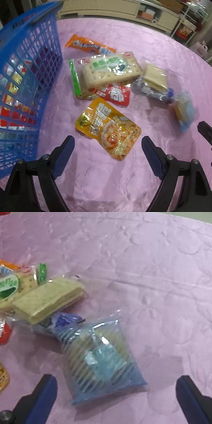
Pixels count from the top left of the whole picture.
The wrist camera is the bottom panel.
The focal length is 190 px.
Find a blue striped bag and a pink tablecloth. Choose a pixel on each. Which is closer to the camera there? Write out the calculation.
Blue striped bag: at (100, 358), depth ≈ 15.3 cm
Pink tablecloth: at (208, 302), depth ≈ 20.2 cm
Compare the depths: 15.3 < 20.2
Closer to the camera: blue striped bag
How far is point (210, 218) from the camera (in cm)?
102.1
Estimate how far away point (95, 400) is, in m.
0.160
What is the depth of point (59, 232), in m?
0.287
